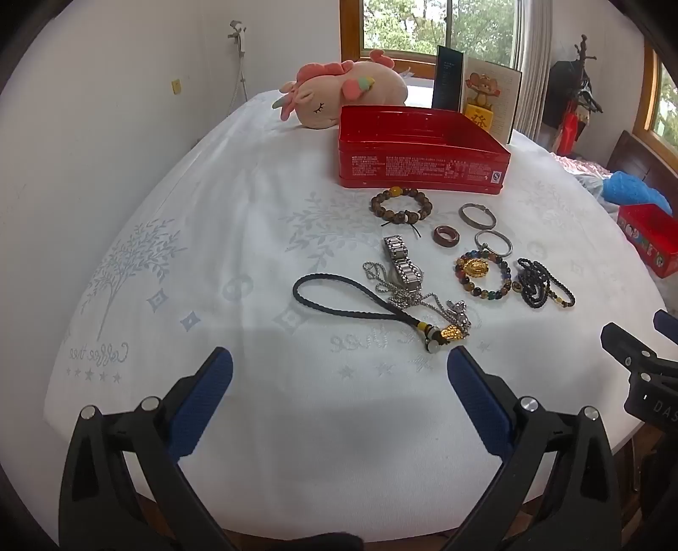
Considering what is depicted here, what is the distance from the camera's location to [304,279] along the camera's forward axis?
0.241 metres

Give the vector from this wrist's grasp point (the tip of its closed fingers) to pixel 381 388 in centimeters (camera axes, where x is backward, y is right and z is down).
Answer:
(-4.4, 3.0, 4.4)

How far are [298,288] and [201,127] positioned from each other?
5.773ft

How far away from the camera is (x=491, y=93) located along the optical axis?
1.319 ft

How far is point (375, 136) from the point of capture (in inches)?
18.79

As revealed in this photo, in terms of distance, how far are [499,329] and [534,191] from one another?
12.35 inches

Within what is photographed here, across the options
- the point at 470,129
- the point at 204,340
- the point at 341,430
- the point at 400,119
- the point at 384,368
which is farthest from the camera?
the point at 400,119

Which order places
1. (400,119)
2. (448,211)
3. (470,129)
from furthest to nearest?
(400,119) > (470,129) > (448,211)

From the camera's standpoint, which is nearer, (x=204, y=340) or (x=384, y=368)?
(x=384, y=368)

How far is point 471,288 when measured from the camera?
22.1 cm

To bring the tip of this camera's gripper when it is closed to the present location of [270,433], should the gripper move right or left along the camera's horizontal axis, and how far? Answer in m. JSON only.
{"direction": "left", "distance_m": 0.049}

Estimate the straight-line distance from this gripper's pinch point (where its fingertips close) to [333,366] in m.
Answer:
0.065

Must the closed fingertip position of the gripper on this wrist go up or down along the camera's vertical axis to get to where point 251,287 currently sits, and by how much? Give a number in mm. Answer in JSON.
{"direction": "up", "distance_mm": 27}

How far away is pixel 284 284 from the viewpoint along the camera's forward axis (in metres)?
0.241

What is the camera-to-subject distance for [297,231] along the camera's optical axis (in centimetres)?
28.8

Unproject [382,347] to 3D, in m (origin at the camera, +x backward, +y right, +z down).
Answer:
(-0.195, 0.033, 0.053)

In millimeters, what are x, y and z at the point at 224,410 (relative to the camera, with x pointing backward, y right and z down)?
(-166, -88, 100)

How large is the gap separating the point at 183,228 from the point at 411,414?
35.3 centimetres

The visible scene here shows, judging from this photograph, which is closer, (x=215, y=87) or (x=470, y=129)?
(x=470, y=129)

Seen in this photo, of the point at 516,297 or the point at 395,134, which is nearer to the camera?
the point at 516,297

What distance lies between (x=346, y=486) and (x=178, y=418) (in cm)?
12.7

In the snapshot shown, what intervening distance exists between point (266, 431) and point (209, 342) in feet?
0.309

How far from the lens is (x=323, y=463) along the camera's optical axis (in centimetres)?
14.2

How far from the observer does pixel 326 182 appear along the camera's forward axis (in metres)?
0.355

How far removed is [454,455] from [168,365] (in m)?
0.244

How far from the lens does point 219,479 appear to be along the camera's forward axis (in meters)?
0.130

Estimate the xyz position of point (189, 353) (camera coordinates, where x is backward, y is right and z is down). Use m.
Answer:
(-0.197, -0.134, 0.066)
